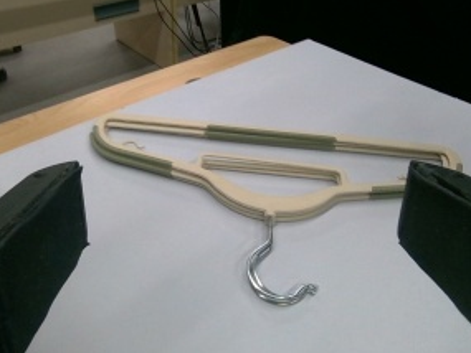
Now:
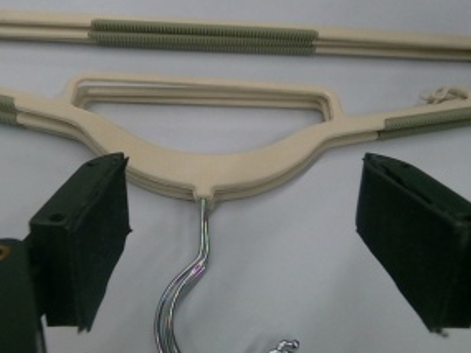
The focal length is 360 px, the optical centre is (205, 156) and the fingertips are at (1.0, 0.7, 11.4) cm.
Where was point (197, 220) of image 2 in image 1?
[266, 228]
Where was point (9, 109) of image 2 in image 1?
[168, 167]
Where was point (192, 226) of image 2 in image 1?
[263, 232]
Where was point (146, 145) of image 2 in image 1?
[240, 189]
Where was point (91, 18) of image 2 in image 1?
[206, 124]
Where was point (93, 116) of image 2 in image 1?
[212, 173]
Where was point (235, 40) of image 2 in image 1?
[287, 140]
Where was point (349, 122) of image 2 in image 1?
[352, 187]
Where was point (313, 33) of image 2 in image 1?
[333, 138]
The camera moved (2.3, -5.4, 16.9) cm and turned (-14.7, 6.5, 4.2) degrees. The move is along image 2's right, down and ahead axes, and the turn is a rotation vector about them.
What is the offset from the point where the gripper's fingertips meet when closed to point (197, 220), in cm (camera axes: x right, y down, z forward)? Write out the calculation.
Same point in image 1: (266, 228)
Lens distortion: small
With the camera's turn undone = (266, 228) rotated by (14.7, -6.5, -4.2) degrees = (225, 131)
Parallax in y = 131 - 220 = -89 px
Pixels from centre = 131 - 156 = -25 px
Depth = (focal length * move down - pixels from centre * move ahead) / parallax = (360 * (-5.4) - (-25) * 16.9) / (-89) = (-1944 - (-422.5)) / (-89) = -1521.5 / (-89) = 17.1 cm
Right of the camera = (x - centre x) * depth / focal length = (197 - 205) * 17.1 / 360 = -0.4 cm
Down from the camera = (y - centre y) * depth / focal length = (220 - 156) * 17.1 / 360 = 3.0 cm
Offset = (right, down, depth) - fingertips = (-0.4, 3.0, 17.1) - (1.0, 0.7, 11.4) = (-1.4, 2.3, 5.7) cm
Between the fingers? no
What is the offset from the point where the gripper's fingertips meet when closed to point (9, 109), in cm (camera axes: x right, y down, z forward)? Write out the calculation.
Same point in image 1: (168, 167)
Lens distortion: small
With the camera's turn undone = (168, 167) rotated by (14.7, -6.5, -4.2) degrees = (122, 77)
Parallax in x = 122 - 9 = 113 px
Pixels from centre = 122 - 205 = -83 px
Depth = (focal length * move right - pixels from centre * move ahead) / parallax = (360 * 2.3 - (-83) * 16.9) / 113 = (828 - (-1402.7)) / 113 = 2230.7 / 113 = 19.7 cm
Right of the camera = (x - centre x) * depth / focal length = (9 - 205) * 19.7 / 360 = -10.7 cm
Down from the camera = (y - centre y) * depth / focal length = (109 - 156) * 19.7 / 360 = -2.6 cm
Offset = (right, down, depth) - fingertips = (-10.7, -2.6, 19.7) - (1.0, 0.7, 11.4) = (-11.7, -3.3, 8.3) cm
Between the fingers? no
